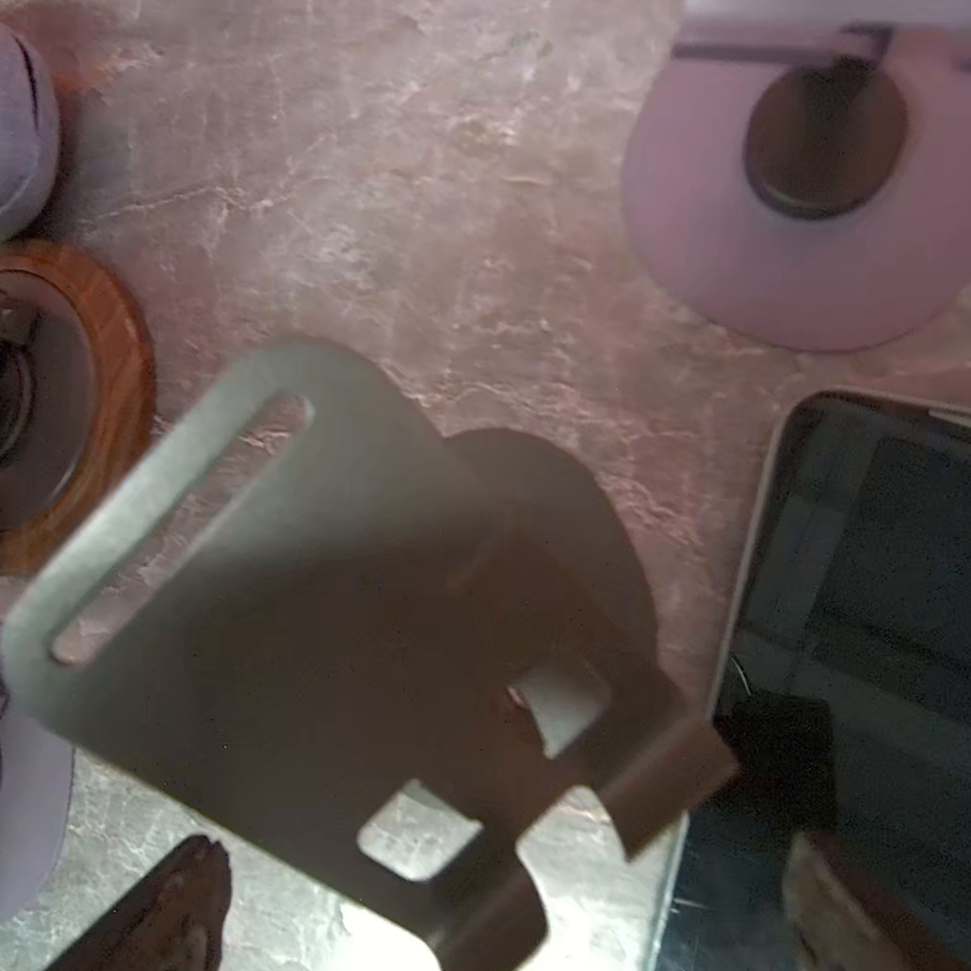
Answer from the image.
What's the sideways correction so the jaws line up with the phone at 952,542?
Right 9.3 centimeters
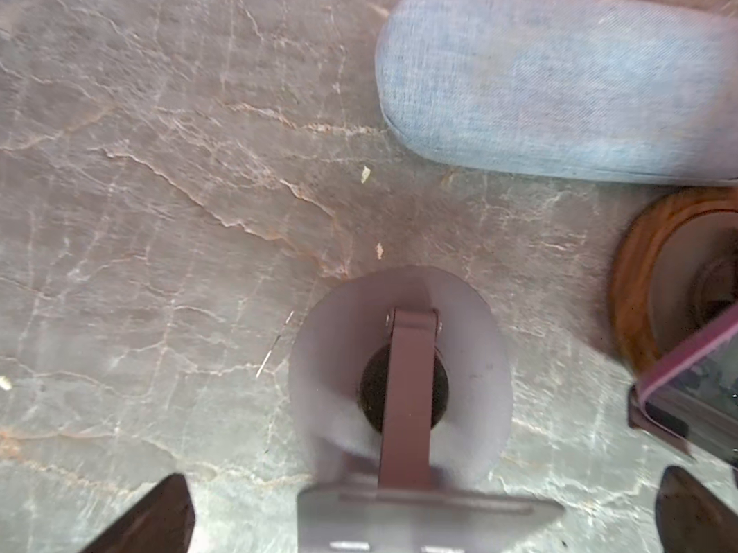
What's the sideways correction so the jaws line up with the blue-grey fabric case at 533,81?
Right 4.1 centimeters
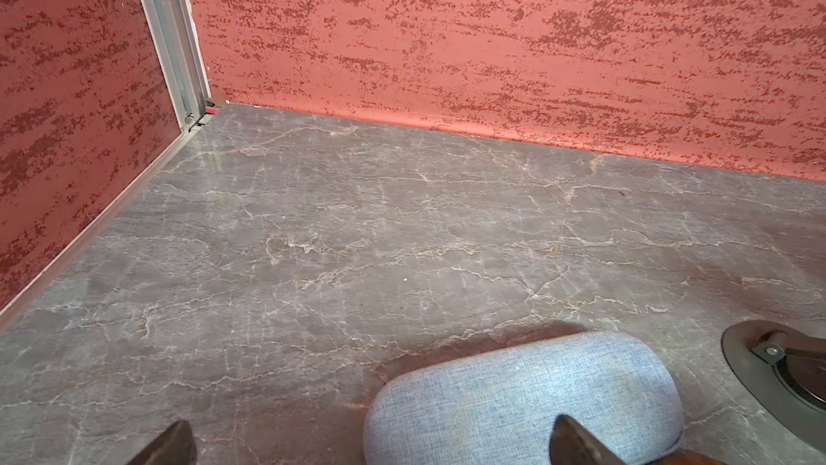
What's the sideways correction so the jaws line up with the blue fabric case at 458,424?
Right 4.0 centimeters
